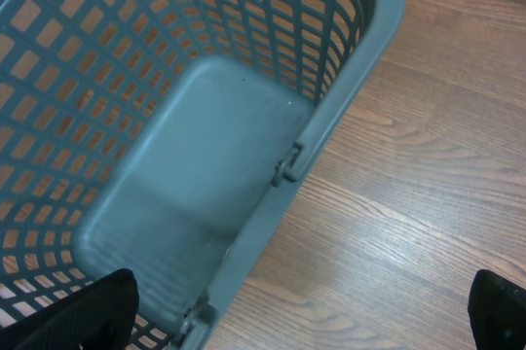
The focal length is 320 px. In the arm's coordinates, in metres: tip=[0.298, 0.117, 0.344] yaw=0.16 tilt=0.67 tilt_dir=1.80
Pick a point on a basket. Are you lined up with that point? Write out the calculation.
Basket: at (167, 103)
Going straight down, the gripper lands at: (309, 253)
Error right in the picture ≈ -0.213 m
Error up in the picture ≈ 0.215 m
Picture right, in the arm's axes = (cos(yaw), sin(yaw)) = (cos(0.16), sin(0.16)) = (0.987, 0.159)
Picture up, in the arm's axes = (-sin(yaw), cos(yaw)) = (-0.159, 0.987)
Move = error right × picture right + error up × picture up = -0.213 × (0.987, 0.159) + 0.215 × (-0.159, 0.987) = (-0.244, 0.178) m
Goal = tip + move = (0.298, 0.117) + (-0.244, 0.178) = (0.054, 0.295) m
Distance to move = √((-0.244)² + 0.178²) = 0.302 m
Lined up (within 0.02 m)? 0.302 ≥ 0.02, so no
